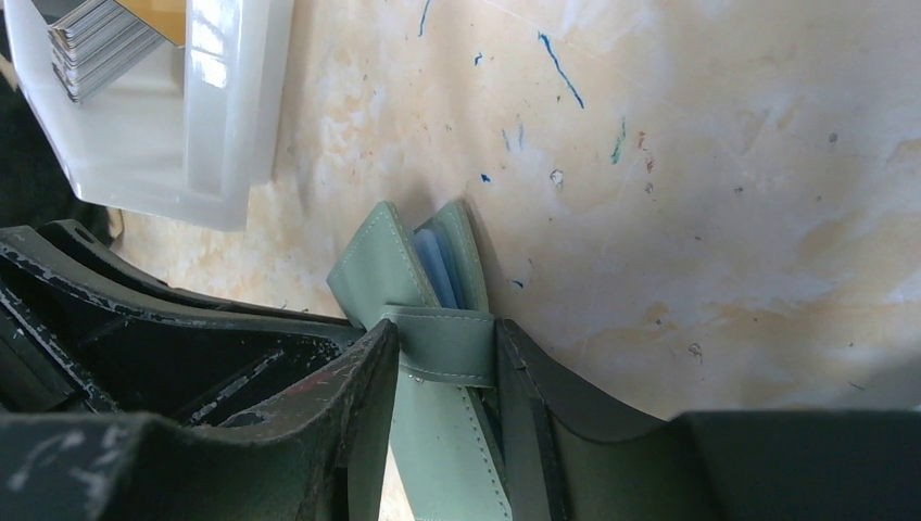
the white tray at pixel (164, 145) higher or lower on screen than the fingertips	higher
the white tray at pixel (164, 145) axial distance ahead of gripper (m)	0.121
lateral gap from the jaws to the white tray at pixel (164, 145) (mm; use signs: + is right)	-148
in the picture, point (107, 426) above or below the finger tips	below
